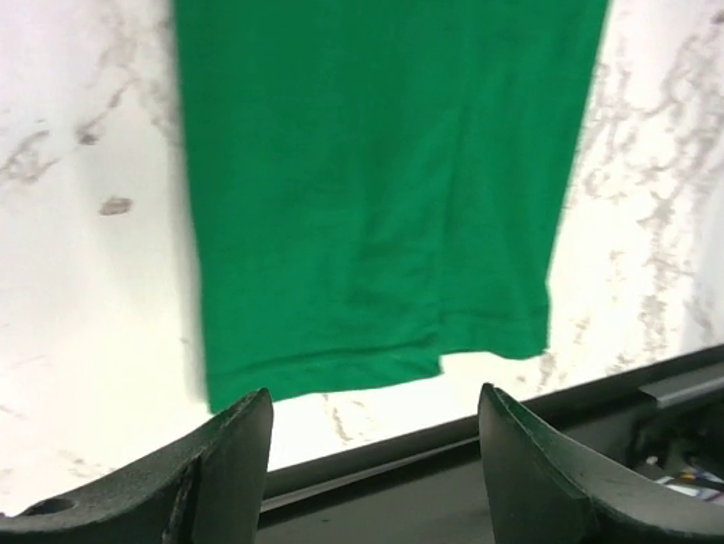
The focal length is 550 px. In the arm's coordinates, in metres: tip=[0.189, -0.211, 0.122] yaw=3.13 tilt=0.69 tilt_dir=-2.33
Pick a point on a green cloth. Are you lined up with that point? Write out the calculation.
Green cloth: pixel (381, 141)
Spot straight below the gripper: (253, 296)
Offset right in the picture ~ 0.060 m
Offset up in the picture ~ 0.061 m
Picture right, in the arm's axes = (cos(yaw), sin(yaw)) = (cos(3.13), sin(3.13)) = (-1.000, 0.012)
Picture up, in the arm's axes = (-sin(yaw), cos(yaw)) = (-0.012, -1.000)
Move = offset right * picture right + offset up * picture up = 0.060 * (-1.000, 0.012) + 0.061 * (-0.012, -1.000) = (-0.061, -0.060) m
New position = tip + move = (0.189, -0.211) + (-0.061, -0.060) = (0.128, -0.271) m
Length of the move = sqrt((-0.061)**2 + (-0.060)**2) = 0.086 m
Lined up (within 0.02 m)? 0.086 >= 0.02, so no
